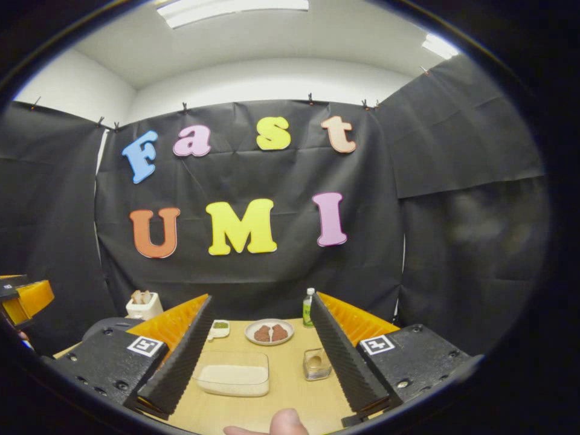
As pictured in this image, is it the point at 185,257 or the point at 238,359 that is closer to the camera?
the point at 238,359

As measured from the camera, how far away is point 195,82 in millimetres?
1196

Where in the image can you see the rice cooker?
(107, 329)

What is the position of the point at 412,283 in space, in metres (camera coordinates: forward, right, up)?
(0.883, 0.720, -0.412)

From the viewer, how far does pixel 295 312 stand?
0.958 m

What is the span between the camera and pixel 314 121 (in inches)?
43.11

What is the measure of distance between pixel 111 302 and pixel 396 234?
177.5cm

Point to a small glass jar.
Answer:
(316, 362)

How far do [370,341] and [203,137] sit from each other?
3.901 feet

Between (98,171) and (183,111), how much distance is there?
749mm

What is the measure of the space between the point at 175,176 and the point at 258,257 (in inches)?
26.78

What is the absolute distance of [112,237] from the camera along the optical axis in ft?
2.516

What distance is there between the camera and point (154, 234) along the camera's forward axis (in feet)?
2.783

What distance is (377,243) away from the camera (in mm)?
1018

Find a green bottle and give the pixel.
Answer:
(307, 308)

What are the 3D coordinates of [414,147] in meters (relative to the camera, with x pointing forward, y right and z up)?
(0.879, 0.738, 0.450)

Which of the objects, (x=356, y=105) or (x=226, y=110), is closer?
(x=226, y=110)

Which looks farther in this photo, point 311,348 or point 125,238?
point 125,238

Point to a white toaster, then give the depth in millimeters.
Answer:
(144, 305), 542 millimeters

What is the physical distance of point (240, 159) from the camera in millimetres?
996

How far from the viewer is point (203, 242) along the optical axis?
91.6 cm
